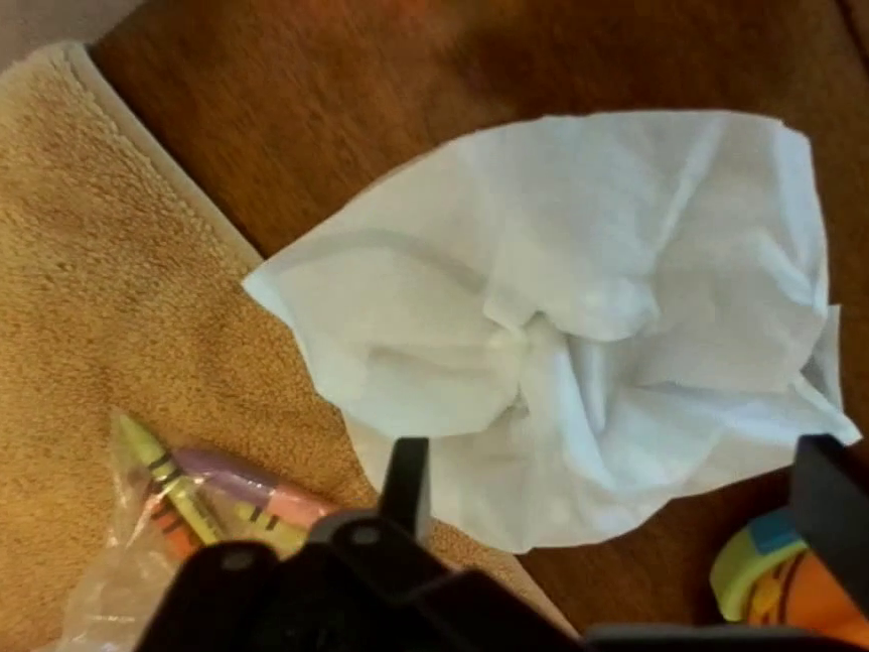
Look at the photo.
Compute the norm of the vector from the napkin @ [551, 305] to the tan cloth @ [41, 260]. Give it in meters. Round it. Just about 0.17 meters.
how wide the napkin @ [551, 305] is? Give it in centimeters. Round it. 15 centimeters
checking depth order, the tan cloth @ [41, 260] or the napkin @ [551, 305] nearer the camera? The napkin is nearer the lens.
